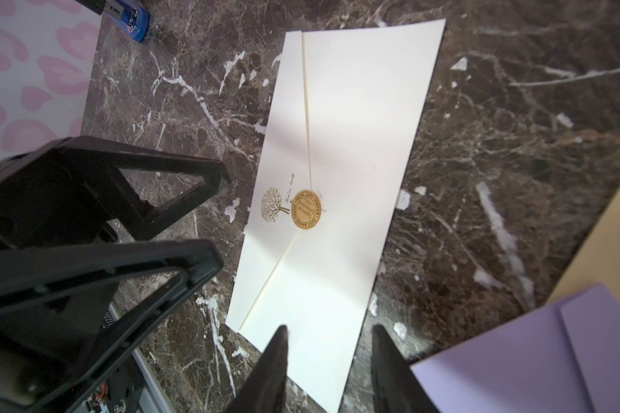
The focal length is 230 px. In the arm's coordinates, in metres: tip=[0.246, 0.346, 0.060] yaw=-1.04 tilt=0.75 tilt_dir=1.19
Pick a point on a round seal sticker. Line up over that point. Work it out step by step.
Round seal sticker: pixel (306, 204)
Spot straight below the gripper: (369, 307)
Gap right in the picture ≈ -0.043 m
Gap up in the picture ≈ 0.059 m
Picture right, in the arm's axes = (cos(yaw), sin(yaw)) = (cos(-1.04), sin(-1.04)) = (0.506, -0.862)
Picture up, in the arm's axes = (-sin(yaw), cos(yaw)) = (0.862, 0.506)
Move = gap right × picture right + gap up × picture up = -0.043 × (0.506, -0.862) + 0.059 × (0.862, 0.506) = (0.029, 0.067) m
Goal = tip + move = (0.246, 0.346) + (0.029, 0.067) = (0.275, 0.413) m
Distance to move = √(0.029² + 0.067²) = 0.073 m
Lined up before moving (within 0.02 m)? 0.073 ≥ 0.02, so no
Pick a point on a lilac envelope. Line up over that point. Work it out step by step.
Lilac envelope: pixel (570, 359)
Spot straight below the gripper: (369, 307)
Gap right in the picture ≈ 0.085 m
Gap up in the picture ≈ -0.006 m
Picture right, in the arm's axes = (cos(yaw), sin(yaw)) = (cos(-1.04), sin(-1.04)) = (0.506, -0.862)
Picture up, in the arm's axes = (-sin(yaw), cos(yaw)) = (0.862, 0.506)
Move = gap right × picture right + gap up × picture up = 0.085 × (0.506, -0.862) + (-0.006) × (0.862, 0.506) = (0.038, -0.076) m
Goal = tip + move = (0.246, 0.346) + (0.038, -0.076) = (0.284, 0.270) m
Distance to move = √(0.038² + (-0.076)²) = 0.085 m
Lined up before moving (within 0.02 m)? 0.085 ≥ 0.02, so no
